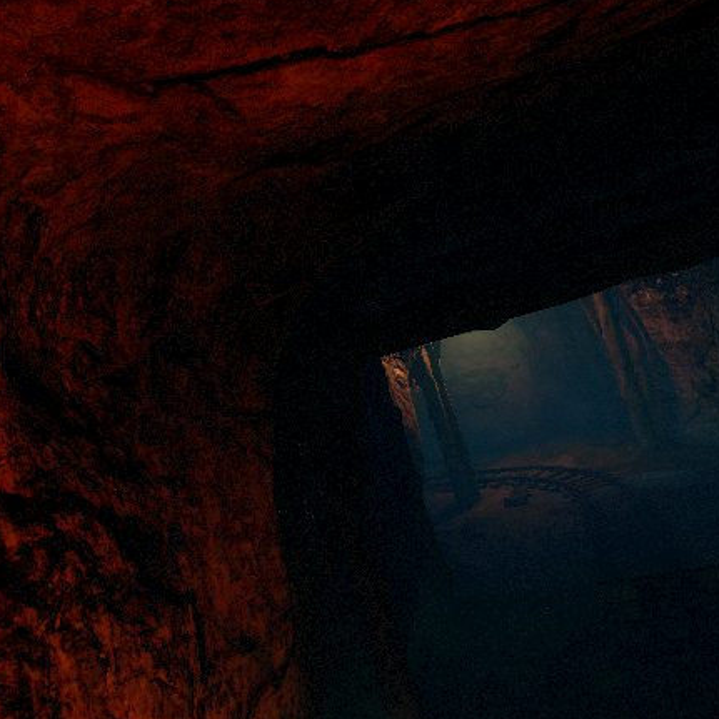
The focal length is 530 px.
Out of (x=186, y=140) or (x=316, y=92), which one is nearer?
(x=316, y=92)

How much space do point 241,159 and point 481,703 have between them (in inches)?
230

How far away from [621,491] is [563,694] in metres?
5.45

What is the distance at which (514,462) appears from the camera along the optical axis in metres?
14.0

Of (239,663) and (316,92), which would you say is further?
(239,663)

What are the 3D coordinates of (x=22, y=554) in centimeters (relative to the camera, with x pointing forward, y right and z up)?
(172, -117, -68)

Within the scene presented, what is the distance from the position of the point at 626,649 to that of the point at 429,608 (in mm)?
2036

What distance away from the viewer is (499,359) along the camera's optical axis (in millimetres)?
16550

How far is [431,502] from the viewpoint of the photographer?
13.0 metres

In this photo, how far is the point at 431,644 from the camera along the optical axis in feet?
20.9

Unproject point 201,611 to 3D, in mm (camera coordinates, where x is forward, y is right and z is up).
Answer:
(2966, -919, -1448)

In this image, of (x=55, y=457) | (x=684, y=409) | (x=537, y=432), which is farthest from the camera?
(x=537, y=432)

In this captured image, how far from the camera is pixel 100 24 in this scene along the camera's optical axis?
111cm

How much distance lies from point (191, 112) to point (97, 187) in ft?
1.82

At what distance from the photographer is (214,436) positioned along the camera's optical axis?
3191mm

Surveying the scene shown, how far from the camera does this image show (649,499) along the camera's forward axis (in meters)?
9.50

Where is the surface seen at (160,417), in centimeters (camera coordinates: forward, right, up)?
(286, -111, -33)

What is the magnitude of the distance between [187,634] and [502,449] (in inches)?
575

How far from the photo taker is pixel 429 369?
1210 centimetres

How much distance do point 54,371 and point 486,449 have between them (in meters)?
15.8

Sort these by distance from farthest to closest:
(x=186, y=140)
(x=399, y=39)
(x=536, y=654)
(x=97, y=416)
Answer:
(x=536, y=654), (x=97, y=416), (x=186, y=140), (x=399, y=39)

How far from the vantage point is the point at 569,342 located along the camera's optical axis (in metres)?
16.4
